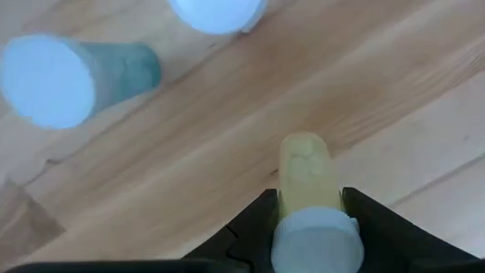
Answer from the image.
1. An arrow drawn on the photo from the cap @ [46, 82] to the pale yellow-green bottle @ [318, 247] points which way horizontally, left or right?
right
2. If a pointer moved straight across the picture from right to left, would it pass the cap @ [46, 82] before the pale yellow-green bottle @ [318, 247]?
no
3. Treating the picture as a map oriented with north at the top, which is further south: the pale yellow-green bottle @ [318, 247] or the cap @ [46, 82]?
the pale yellow-green bottle
